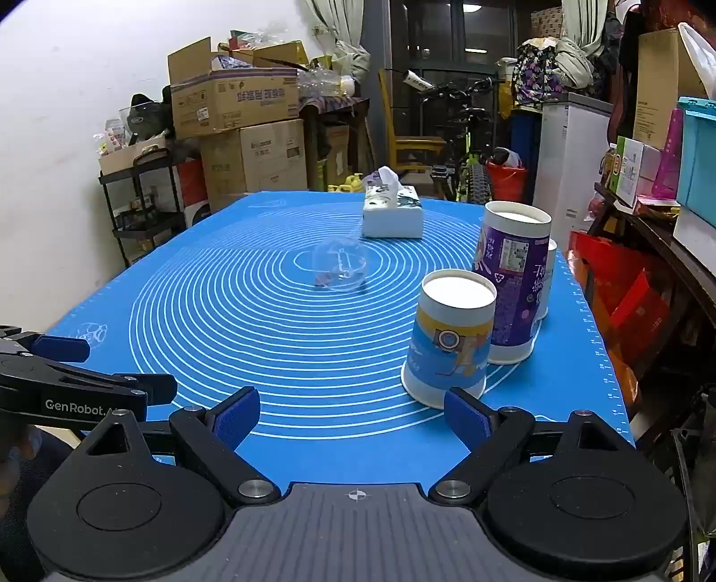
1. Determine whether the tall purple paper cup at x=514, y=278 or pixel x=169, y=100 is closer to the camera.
tall purple paper cup at x=514, y=278
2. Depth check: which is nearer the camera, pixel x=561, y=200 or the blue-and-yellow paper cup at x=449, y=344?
blue-and-yellow paper cup at x=449, y=344
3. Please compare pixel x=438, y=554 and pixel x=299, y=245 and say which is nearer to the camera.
pixel x=438, y=554
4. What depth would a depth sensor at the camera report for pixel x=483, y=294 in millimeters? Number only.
213
